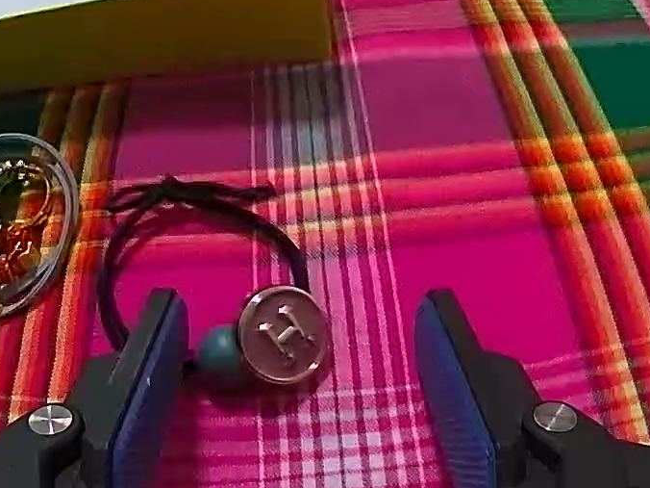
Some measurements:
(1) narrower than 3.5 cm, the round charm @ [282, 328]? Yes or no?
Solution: Yes.
